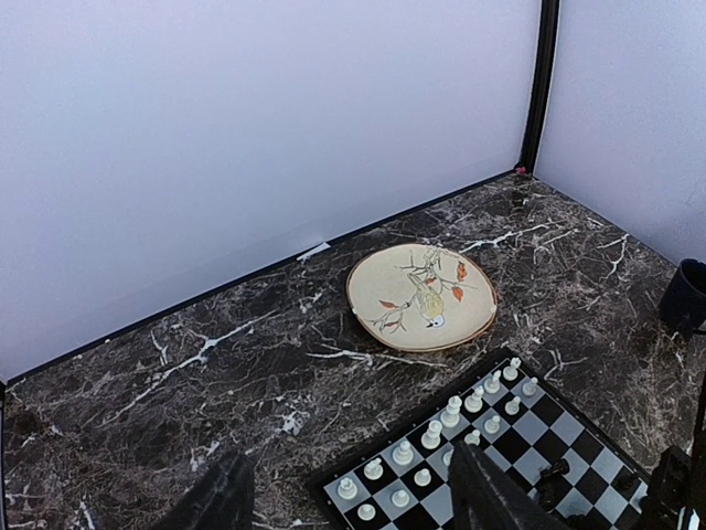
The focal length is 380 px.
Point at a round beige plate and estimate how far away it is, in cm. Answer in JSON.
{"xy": [423, 298], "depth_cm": 50.2}
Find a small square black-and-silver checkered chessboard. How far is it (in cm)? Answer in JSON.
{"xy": [547, 431], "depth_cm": 33.5}
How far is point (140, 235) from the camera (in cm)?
45.9
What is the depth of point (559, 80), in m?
0.69
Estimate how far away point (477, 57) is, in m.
0.60
